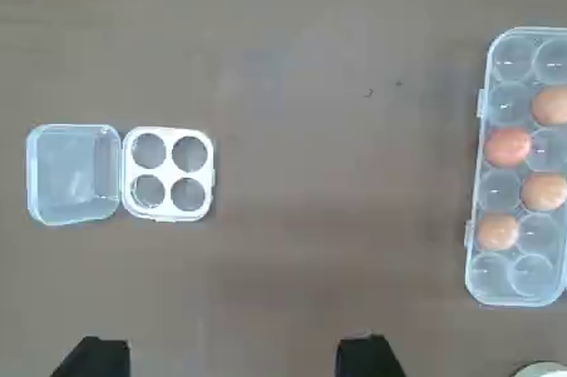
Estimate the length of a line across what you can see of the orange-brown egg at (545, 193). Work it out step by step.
Physical size: about 4.1 cm
Edges: (545, 173), (545, 211)
Size in pixels = 211 - 173 = 38 px
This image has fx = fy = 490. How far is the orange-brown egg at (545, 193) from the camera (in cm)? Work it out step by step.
Distance from the camera = focal length * physical size / size in pixels = 490 * 4.1 / 38 = 52.9 cm
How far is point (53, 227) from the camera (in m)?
0.591
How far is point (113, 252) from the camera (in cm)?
59.3
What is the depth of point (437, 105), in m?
0.550
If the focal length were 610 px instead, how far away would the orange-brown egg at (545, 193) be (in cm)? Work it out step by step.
Distance from the camera = focal length * physical size / size in pixels = 610 * 4.1 / 38 = 65.8 cm
